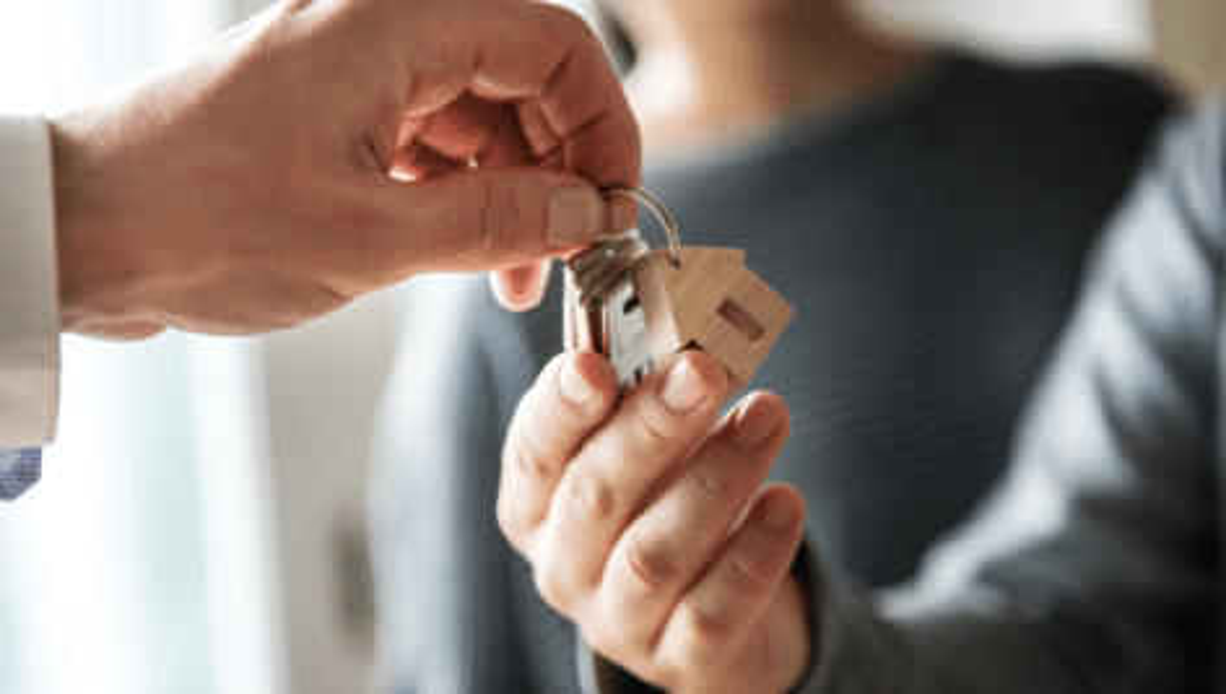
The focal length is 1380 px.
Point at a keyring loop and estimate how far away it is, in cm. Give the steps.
Position in the image: (658, 211)
Edge pixels: (619, 185), (679, 266)
Size in pixels = √((679 - 619)² + (266 - 185)²) = 101 px
Real size ≈ 2.7 cm
Distance from the camera = focal length × real size / size in pixels = 1380 × 2.7 / 101 = 36.9 cm
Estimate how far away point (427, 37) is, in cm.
34.4
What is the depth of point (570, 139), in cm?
39.8
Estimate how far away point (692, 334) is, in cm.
35.8
